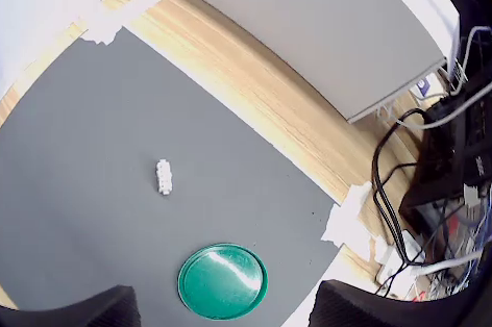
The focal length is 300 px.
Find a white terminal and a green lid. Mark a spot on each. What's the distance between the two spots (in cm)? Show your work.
White terminal: at (165, 177), depth ≈ 25.7 cm
Green lid: at (222, 281), depth ≈ 24.8 cm
Gap in the image plane ≈ 11.3 cm
Depth gap = 25.7 - 24.8 = 0.9 cm
Straight-line distance = √(gap in the image plane² + depth gap²) = √(11.3² + 0.9²) = 11.3 cm
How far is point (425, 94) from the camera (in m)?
0.40
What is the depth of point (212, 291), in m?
0.24
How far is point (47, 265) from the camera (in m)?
0.21
